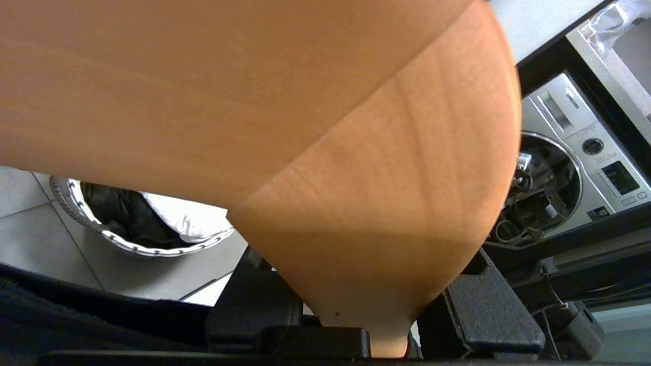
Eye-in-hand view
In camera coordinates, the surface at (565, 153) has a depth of 1264 mm.
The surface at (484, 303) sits 83 mm from the camera.
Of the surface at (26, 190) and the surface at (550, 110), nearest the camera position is the surface at (26, 190).
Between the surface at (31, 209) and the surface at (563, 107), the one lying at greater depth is the surface at (563, 107).
